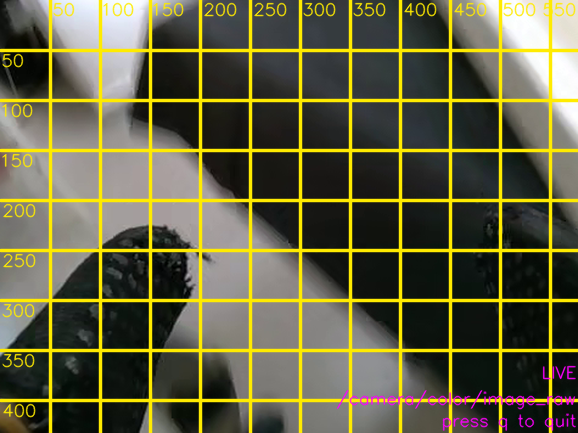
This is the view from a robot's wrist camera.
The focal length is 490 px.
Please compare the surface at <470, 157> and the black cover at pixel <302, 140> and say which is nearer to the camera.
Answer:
surface at <470, 157>
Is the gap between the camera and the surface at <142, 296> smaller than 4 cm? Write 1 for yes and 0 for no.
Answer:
0
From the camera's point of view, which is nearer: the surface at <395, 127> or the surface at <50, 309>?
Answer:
surface at <50, 309>
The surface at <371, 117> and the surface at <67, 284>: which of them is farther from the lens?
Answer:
surface at <371, 117>
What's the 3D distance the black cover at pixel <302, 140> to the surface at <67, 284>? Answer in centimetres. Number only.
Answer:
24.4
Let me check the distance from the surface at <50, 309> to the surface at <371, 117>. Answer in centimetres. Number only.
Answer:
24.9
